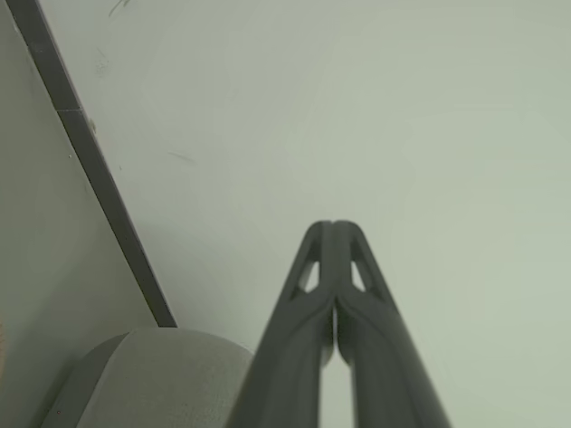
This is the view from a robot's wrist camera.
What is the depth value of the spot at pixel (190, 130)?
(A) 786 millimeters
(B) 1146 millimeters
(A)

Is the spot at pixel (360, 56) more distant from the camera than 900 millimeters?
(A) Yes
(B) No
(B)

Say the depth of the spot at pixel (468, 244).
(A) 486 millimeters
(B) 847 millimeters
(C) 1476 millimeters
(D) 279 millimeters
(B)

Tell me how far into the scene the spot at pixel (235, 190) sits, measured from the camera.
(A) 842 millimeters
(B) 420 millimeters
(A)

